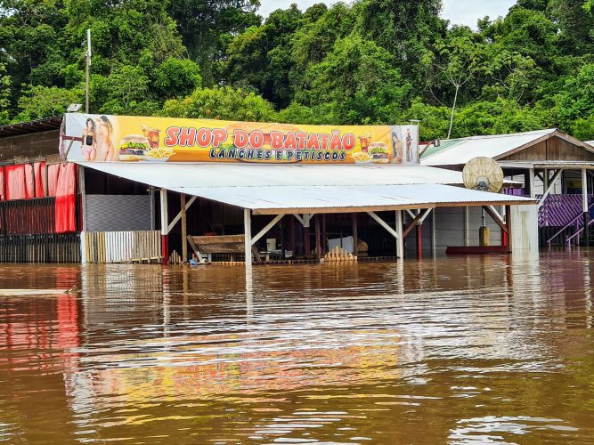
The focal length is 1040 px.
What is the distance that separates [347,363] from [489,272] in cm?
1279

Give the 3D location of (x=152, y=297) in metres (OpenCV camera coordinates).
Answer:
(-2.25, 1.17, 16.25)

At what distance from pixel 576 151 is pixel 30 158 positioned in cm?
1891

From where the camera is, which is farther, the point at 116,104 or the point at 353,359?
the point at 116,104

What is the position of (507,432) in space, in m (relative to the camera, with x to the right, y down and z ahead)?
(1.29, 1.29, 6.41)

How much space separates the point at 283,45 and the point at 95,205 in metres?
35.6

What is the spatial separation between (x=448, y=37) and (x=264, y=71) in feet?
45.3

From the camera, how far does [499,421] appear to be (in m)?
6.70

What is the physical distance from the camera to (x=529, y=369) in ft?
27.8

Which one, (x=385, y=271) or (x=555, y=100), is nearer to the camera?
(x=385, y=271)

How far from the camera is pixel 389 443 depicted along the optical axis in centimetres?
622

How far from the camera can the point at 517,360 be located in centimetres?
895

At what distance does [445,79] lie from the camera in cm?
5491

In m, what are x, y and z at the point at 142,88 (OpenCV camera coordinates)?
(-7.08, -6.12, 47.59)

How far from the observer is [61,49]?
189 feet

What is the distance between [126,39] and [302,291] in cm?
3717

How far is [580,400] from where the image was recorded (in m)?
7.29

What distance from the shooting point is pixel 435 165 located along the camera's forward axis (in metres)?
37.8

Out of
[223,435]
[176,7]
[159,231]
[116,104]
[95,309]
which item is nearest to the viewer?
[223,435]

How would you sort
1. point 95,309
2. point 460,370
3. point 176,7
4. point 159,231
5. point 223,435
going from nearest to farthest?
point 223,435
point 460,370
point 95,309
point 159,231
point 176,7

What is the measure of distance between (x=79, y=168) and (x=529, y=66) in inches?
1175

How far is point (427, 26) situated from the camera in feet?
178

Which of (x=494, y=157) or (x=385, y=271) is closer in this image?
(x=385, y=271)
